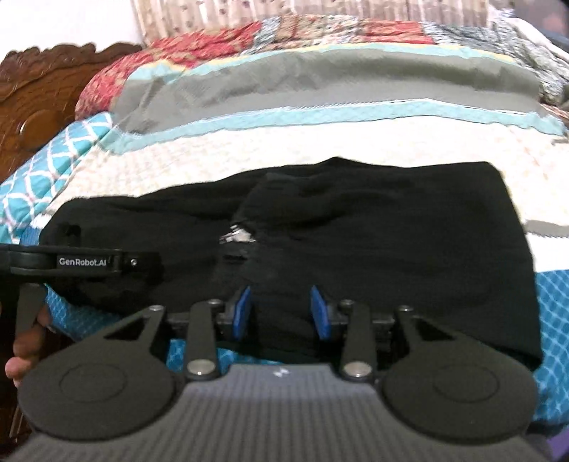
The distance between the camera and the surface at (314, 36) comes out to 77.8 cm.
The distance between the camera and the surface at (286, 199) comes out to 20.1 cm.
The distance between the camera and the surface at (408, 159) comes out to 30.5 cm.
